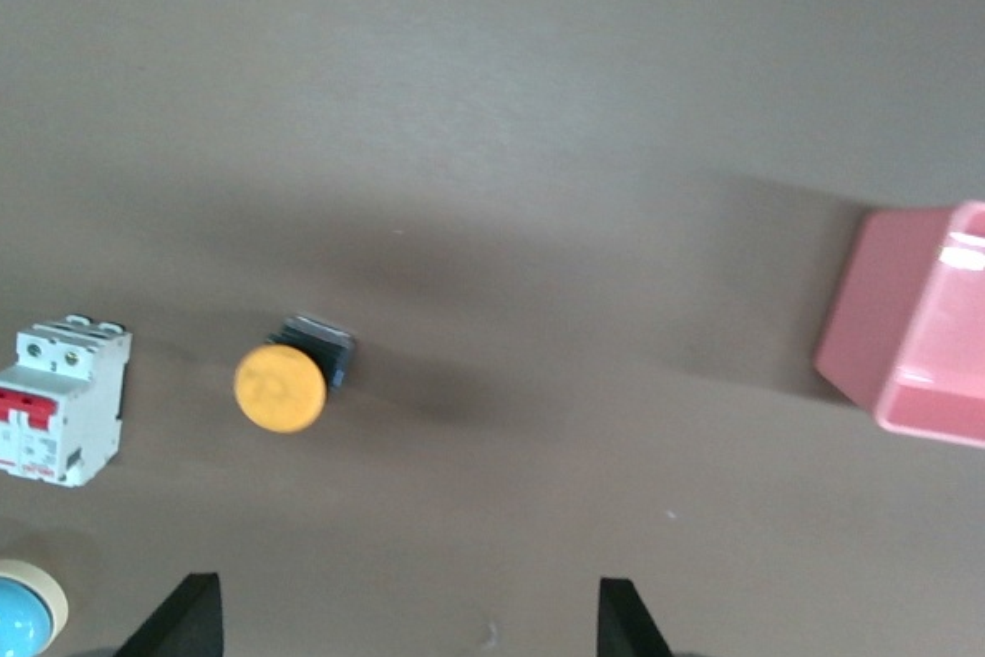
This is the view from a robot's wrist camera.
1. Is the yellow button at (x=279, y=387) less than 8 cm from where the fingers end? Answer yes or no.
No.
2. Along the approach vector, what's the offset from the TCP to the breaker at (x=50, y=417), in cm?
13.0
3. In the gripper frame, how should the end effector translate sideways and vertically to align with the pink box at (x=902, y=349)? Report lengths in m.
right by 0.221, then up by 0.049
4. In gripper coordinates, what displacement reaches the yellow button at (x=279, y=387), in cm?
left by 6.6, then up by 3.5, then forward by 12.0
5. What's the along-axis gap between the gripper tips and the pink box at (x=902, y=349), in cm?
13.9
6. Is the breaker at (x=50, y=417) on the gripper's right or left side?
left
